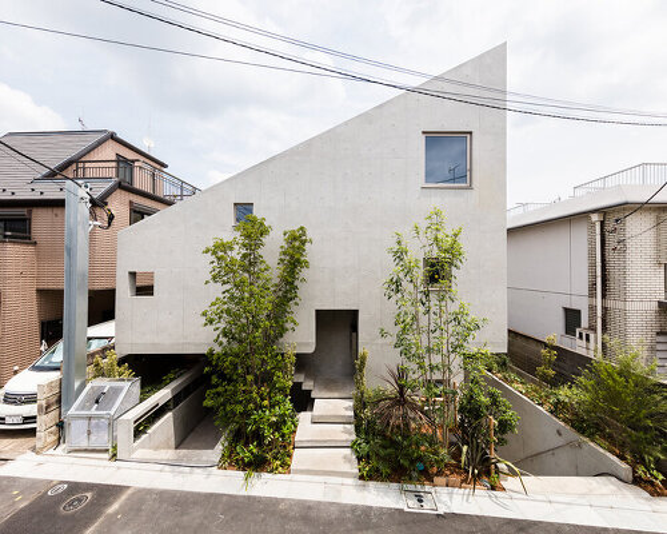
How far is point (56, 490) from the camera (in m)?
4.254
